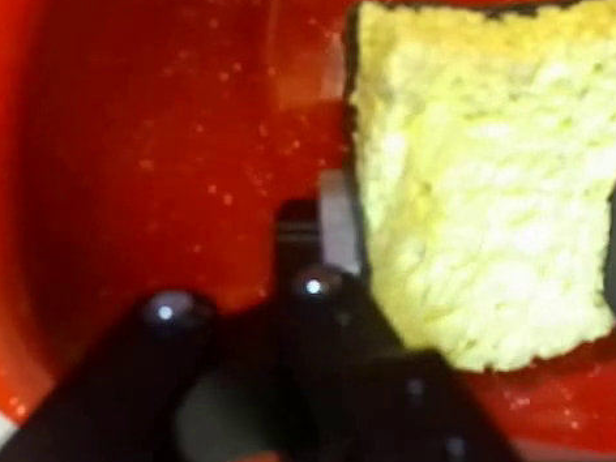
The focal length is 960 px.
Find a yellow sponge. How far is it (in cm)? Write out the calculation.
Location: (505, 95)
Opposite edges: (512, 11), (530, 361)
Apparent size = √((530 - 512)² + (361 - 11)²) = 350 px
True size ≈ 6.2 cm
Depth = focal length × true size / apparent size = 960 × 6.2 / 350 = 17.0 cm
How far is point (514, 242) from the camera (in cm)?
16.2
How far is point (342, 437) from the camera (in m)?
0.10
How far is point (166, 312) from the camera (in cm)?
11.8
